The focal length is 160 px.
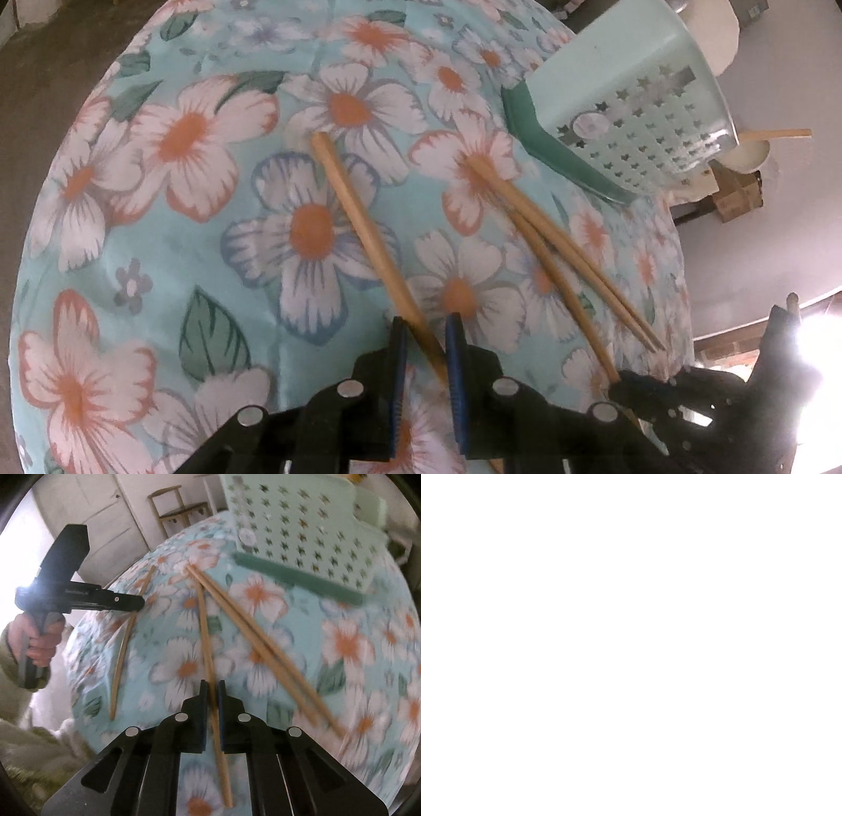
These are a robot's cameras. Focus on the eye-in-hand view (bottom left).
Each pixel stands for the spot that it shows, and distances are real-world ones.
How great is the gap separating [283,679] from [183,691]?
2.89 inches

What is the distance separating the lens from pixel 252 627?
0.129 metres

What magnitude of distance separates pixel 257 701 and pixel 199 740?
51 millimetres

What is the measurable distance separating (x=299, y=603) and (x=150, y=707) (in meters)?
0.157

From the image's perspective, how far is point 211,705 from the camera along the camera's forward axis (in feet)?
0.355

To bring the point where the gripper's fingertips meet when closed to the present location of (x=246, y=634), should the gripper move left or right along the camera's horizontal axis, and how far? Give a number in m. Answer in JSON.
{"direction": "right", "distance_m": 0.024}

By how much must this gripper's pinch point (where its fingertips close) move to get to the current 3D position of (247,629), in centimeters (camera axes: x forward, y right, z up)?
(0.1, 2.6, 5.2)

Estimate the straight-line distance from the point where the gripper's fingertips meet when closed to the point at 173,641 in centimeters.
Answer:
5.8

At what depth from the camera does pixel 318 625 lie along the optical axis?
0.115 metres

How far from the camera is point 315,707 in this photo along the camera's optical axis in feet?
0.288

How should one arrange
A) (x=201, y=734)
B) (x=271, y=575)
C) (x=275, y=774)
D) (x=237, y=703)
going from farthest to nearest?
(x=271, y=575), (x=237, y=703), (x=201, y=734), (x=275, y=774)

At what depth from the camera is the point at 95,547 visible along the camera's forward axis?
1.061m

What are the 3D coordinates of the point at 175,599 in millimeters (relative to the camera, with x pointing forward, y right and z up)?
(169, -43, 53)

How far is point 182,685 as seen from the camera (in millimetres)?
119

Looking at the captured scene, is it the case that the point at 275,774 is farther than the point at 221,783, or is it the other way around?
the point at 221,783

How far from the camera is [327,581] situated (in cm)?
12.6

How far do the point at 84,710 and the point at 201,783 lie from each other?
15.4 cm

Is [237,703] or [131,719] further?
[131,719]

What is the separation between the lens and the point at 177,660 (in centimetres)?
13.0

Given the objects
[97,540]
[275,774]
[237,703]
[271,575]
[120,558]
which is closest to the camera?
[275,774]

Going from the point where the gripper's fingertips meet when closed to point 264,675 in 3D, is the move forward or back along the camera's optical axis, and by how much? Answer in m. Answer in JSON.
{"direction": "back", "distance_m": 0.021}

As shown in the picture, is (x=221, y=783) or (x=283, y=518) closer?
(x=221, y=783)

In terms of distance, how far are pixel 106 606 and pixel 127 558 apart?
5.812 ft

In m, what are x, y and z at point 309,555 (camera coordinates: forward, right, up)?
(0.117, 0.091, 0.088)

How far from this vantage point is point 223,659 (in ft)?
0.399

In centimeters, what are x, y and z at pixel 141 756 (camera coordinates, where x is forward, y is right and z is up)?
(5.6, -3.3, -4.9)

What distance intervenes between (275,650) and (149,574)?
0.212 m
